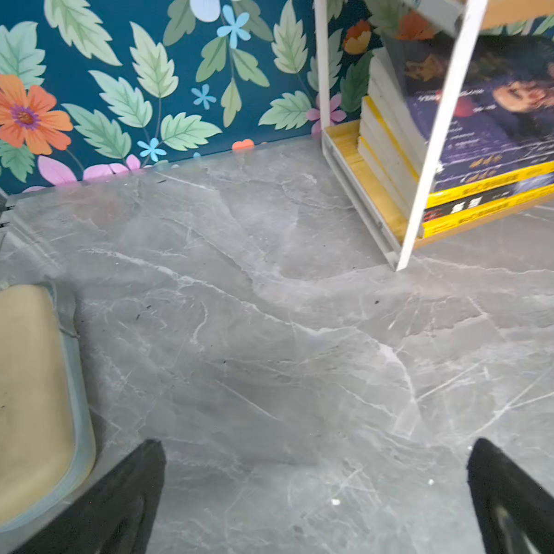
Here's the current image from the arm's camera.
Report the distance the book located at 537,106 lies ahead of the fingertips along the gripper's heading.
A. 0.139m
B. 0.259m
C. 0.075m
B. 0.259m
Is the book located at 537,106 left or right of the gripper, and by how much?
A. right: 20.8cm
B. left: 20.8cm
A. right: 20.8cm
